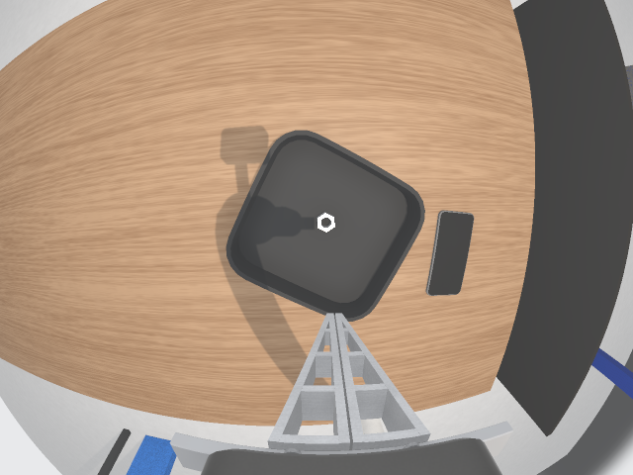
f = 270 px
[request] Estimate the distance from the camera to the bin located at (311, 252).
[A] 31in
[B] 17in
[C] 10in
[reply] B
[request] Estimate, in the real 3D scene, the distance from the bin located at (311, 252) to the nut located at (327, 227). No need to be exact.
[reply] 2in
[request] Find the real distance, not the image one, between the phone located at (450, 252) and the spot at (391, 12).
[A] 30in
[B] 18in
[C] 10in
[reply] B
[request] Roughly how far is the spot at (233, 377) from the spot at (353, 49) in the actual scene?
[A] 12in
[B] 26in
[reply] B
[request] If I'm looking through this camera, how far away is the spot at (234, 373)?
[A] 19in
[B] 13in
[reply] A
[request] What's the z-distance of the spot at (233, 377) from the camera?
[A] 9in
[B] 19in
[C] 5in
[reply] B
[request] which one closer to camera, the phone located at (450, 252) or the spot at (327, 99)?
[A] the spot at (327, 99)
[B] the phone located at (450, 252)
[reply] A
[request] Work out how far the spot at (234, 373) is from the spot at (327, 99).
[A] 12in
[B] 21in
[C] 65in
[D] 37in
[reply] B
